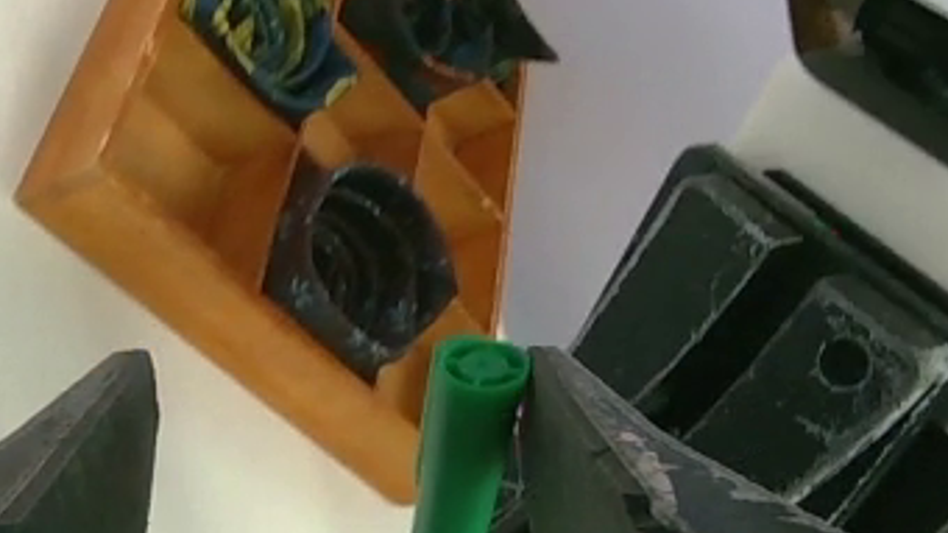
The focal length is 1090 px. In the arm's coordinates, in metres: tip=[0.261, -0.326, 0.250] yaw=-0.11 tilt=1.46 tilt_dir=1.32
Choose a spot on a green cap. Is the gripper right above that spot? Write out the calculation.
Green cap: pixel (480, 375)
Where the gripper would land: (333, 373)
Error right in the picture: about 0.002 m
Error up in the picture: about -0.005 m
Picture right, in the arm's axes = (cos(yaw), sin(yaw)) = (cos(-0.11), sin(-0.11)) = (0.994, -0.110)
Picture up, in the arm's axes = (-sin(yaw), cos(yaw)) = (0.110, 0.994)
Move = error right * picture right + error up * picture up = 0.002 * (0.994, -0.110) + (-0.005) * (0.110, 0.994) = (0.001, -0.005) m
Target = tip + move = (0.261, -0.326) + (0.001, -0.005) = (0.262, -0.331) m
Length of the move = sqrt(0.001^2 + (-0.005)^2) = 0.005 m
Lined up (within 0.02 m)? 0.005 < 0.02, so yes
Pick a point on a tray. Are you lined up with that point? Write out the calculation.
Tray: pixel (182, 241)
Where the gripper would land: (333, 373)
Error right in the picture: about 0.139 m, ignoring height (the point only appears left of the landing spot because of the viewpoint)
Error up in the picture: about 0.142 m
Picture right, in the arm's axes = (cos(yaw), sin(yaw)) = (cos(-0.11), sin(-0.11)) = (0.994, -0.110)
Picture up, in the arm's axes = (-sin(yaw), cos(yaw)) = (0.110, 0.994)
Move = error right * picture right + error up * picture up = 0.139 * (0.994, -0.110) + 0.142 * (0.110, 0.994) = (0.154, 0.126) m
Target = tip + move = (0.261, -0.326) + (0.154, 0.126) = (0.415, -0.200) m
Length of the move = sqrt(0.154^2 + 0.126^2) = 0.199 m
Lined up (within 0.02 m)? 0.199 >= 0.02, so no
